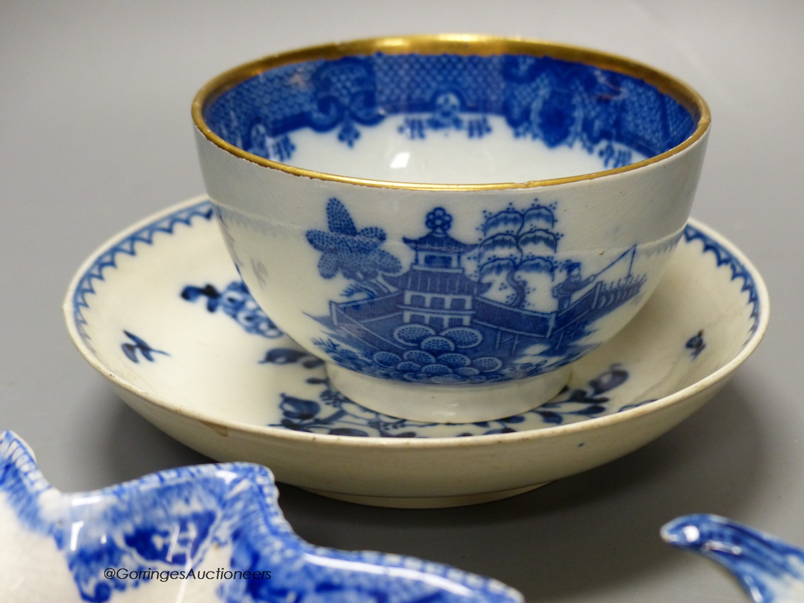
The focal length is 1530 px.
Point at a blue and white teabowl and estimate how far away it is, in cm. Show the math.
Location: (441, 243)
Endpoints: (220, 214), (687, 214)
Size in pixels = 687 - 220 = 467 px
Physical size ≈ 7.9 cm
Distance from the camera = focal length · physical size / size in pixels = 1530 · 7.9 / 467 = 25.9 cm
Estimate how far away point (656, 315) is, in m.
0.30
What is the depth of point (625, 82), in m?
0.30
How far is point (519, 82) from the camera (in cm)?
32.3
